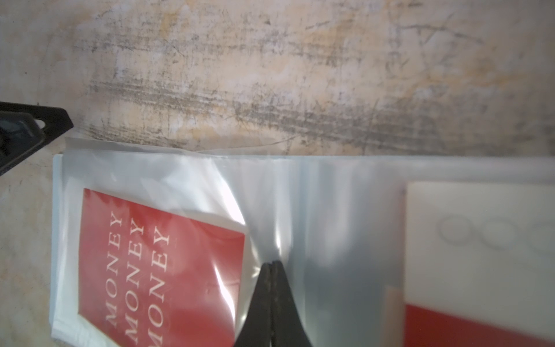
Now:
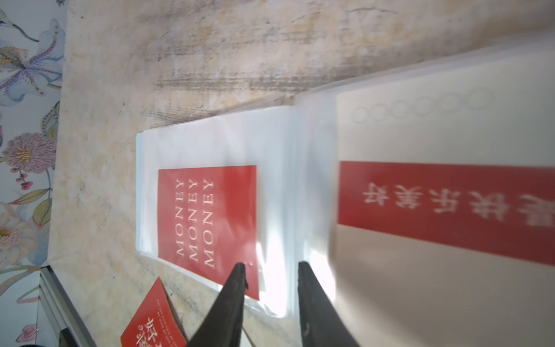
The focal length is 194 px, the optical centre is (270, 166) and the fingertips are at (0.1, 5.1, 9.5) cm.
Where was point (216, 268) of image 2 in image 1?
out of view
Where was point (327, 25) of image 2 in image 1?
[364, 43]
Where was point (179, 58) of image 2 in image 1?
[126, 53]
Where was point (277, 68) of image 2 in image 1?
[281, 94]
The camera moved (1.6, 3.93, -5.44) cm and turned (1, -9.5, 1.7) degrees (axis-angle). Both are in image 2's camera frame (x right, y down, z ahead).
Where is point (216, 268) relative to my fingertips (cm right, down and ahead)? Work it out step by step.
In image 1: out of view, so can't triangulate
Estimated depth ≈ 16.2 cm
Right of the camera ≈ -4.6 cm
Down from the camera ≈ 7.9 cm
From the fingertips = (right, down, depth) − fingertips = (-4.6, 7.9, 16.2) − (0.1, 5.1, 9.5) = (-4.7, 2.8, 6.7) cm
Between the fingers? no
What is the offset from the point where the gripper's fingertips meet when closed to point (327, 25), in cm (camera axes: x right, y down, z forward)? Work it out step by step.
In image 1: (364, 43)
Lens distortion: small
Corrected for the turn = (364, 43) rotated by (-1, 9.5, -1.7) degrees = (402, 32)
Parallax in x = 402 − 327 = 75 px
Pixels from centre = 402 − 270 = 132 px
Depth = (focal length × move right − pixels from centre × move ahead) ÷ parallax = (194 × 1.6 − 132 × (-5.44)) ÷ 75 = (310.4 − (-718.08)) ÷ 75 = 1028.48 ÷ 75 = 13.7 cm
Right of the camera ≈ 4.0 cm
Down from the camera ≈ -9.3 cm
From the fingertips = (right, down, depth) − fingertips = (4.0, -9.3, 13.7) − (0.1, 5.1, 9.5) = (3.9, -14.4, 4.2) cm
Between the fingers? no
